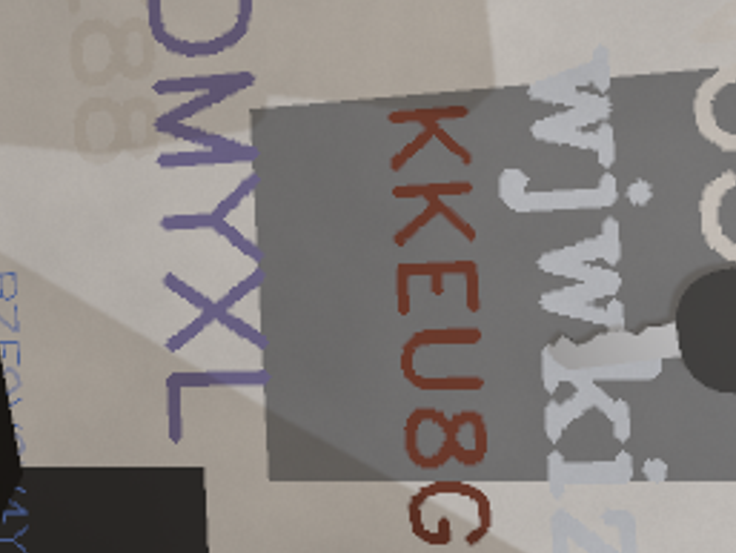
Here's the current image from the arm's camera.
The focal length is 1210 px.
**Question:** how far away is the key near (711, 333) from the camera in this shot
In centimeters, please.
**Answer:** 24.2 cm.

**Question:** The spot at (714, 451) — depth? In centimeters, please.
**Answer:** 24.6 cm.

**Question:** Could you estimate how far the spot at (634, 219) is from the camera? In centimeters, please.
**Answer:** 25.0 cm.

**Question:** What distance separates the spot at (273, 391) from the camera? In centimeters, please.
**Answer:** 27.9 cm.

**Question:** So how far away from us is the spot at (104, 382) in this picture? In centimeters, please.
**Answer:** 29.4 cm.

**Question:** What is the depth value of the spot at (657, 93)? In centimeters, please.
**Answer:** 24.7 cm.

**Question:** depth from camera for the spot at (153, 391)
In centimeters, please.
**Answer:** 29.0 cm.

